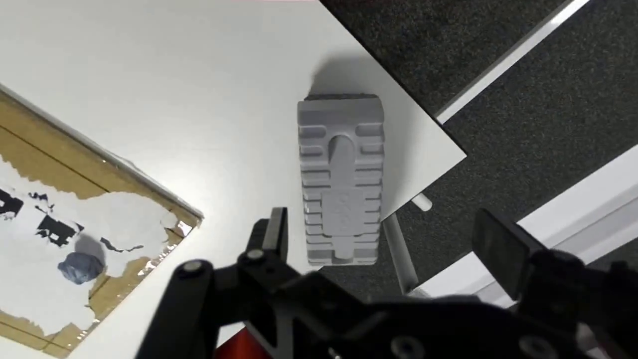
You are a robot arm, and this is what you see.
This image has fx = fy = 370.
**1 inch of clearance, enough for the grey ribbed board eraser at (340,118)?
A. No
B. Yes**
A. No

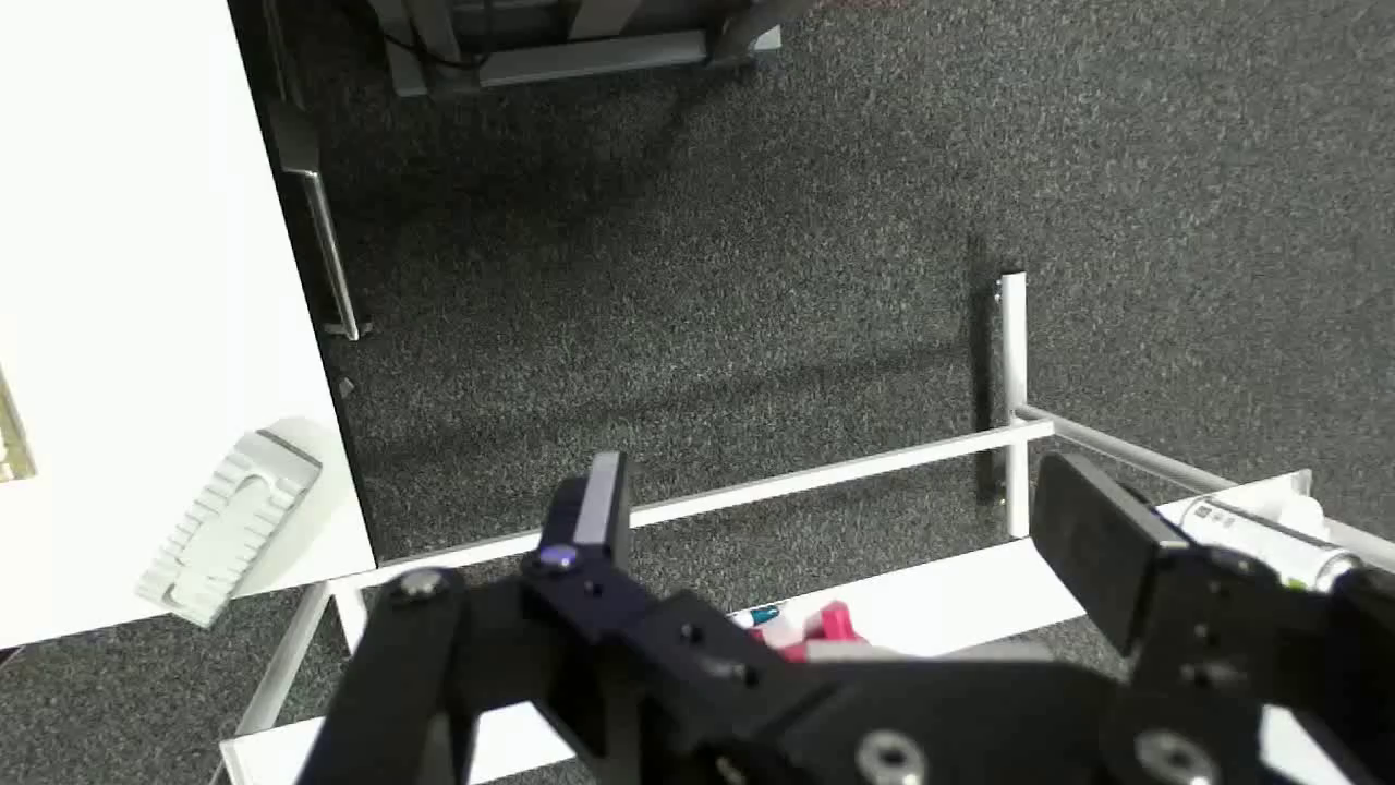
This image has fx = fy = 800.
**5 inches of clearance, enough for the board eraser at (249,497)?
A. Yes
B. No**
A. Yes

